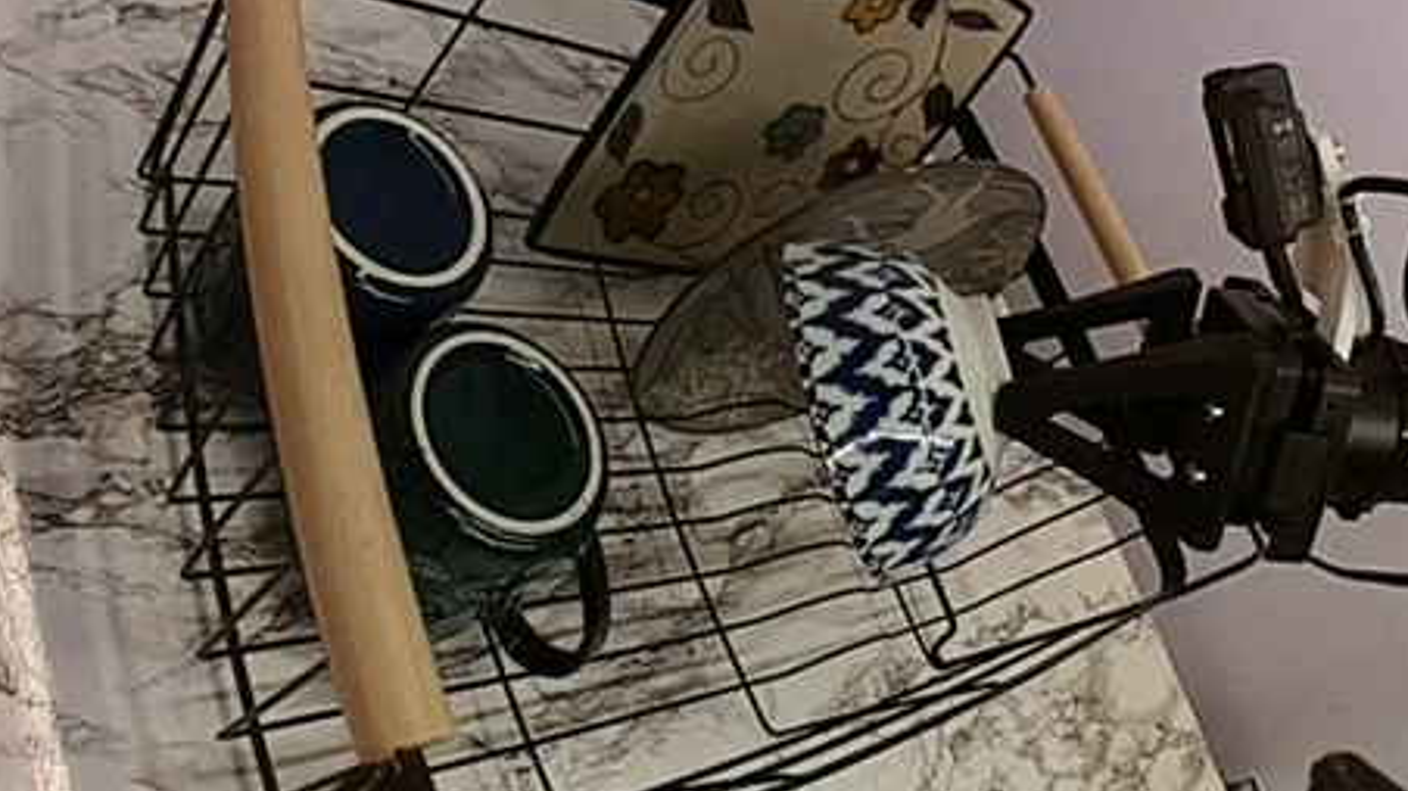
Answer farther or closer: relative to the camera, which way must the square floral plate at [823, 35] move to reach the mug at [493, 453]?
closer
Answer right or left: where is the square floral plate at [823, 35] relative to the mug in the photo?
right
Which horizontal direction in the frame leads the bowl at [901, 359] to the mug?
left
Keeping the grey plate at [714, 369] where it is, which way must the mug be moved to reach it, right or left?
right
Thinking about the square floral plate at [823, 35], would the bowl at [901, 359] need to go farther away from the camera or closer to the camera to end up in the same spot?
farther
In the wrist camera image, which vertical direction is the square floral plate at [823, 35] from the grey plate at [714, 369]? Reply with down or up.
up
To get to the square floral plate at [823, 35], does the mug need to travel up or down in the frame?
up
From the camera's point of view, does the grey plate at [714, 369] need to move closer or farther to get to the bowl at [901, 359]?
closer
